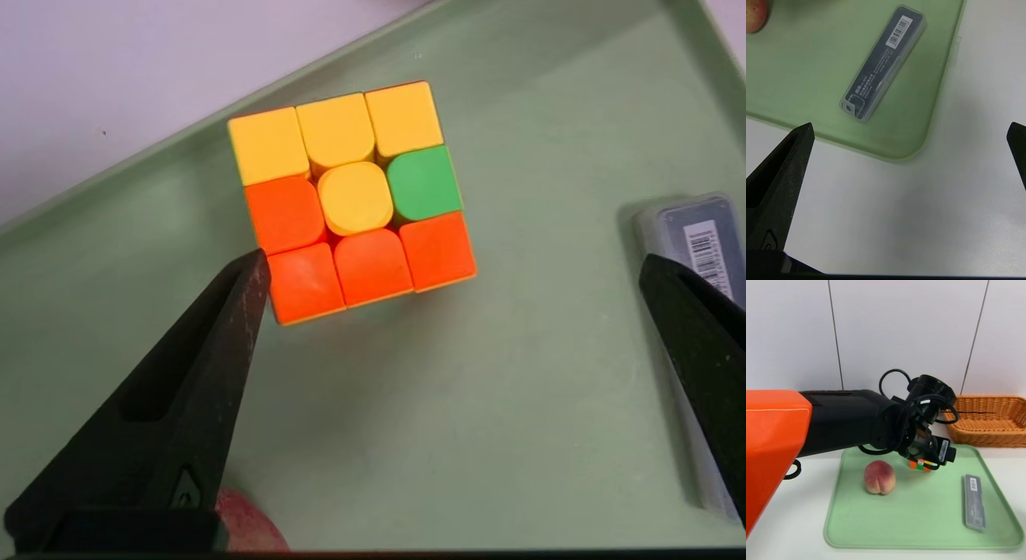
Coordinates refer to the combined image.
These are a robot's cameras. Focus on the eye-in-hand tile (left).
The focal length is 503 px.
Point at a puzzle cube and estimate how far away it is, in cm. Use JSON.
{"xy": [353, 201], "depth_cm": 13.3}
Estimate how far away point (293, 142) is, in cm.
13.2
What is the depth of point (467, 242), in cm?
13.7
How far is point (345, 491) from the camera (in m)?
0.18
